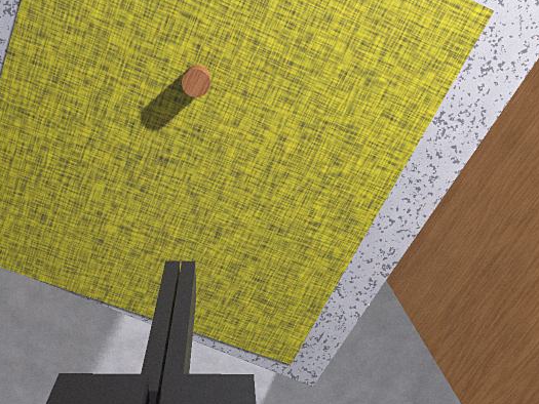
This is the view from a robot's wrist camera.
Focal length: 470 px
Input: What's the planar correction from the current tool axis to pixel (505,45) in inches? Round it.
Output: right: 10, up: 1
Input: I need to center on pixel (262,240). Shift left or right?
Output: right
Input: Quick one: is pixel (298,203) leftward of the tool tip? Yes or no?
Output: no
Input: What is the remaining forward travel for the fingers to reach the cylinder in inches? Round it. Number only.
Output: 11
